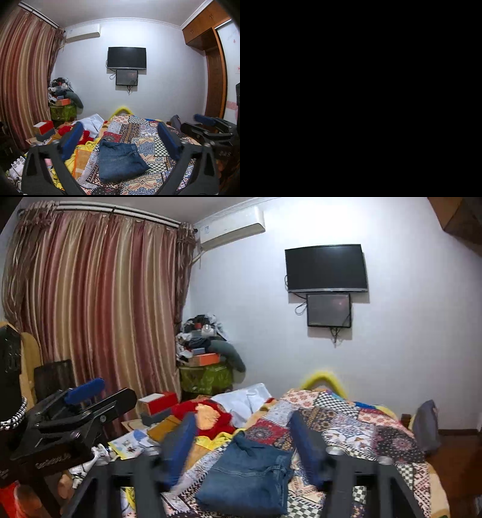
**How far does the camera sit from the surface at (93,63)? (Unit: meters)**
1.74 m

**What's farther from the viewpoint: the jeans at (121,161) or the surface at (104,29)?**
the surface at (104,29)

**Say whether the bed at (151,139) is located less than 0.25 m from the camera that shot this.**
no

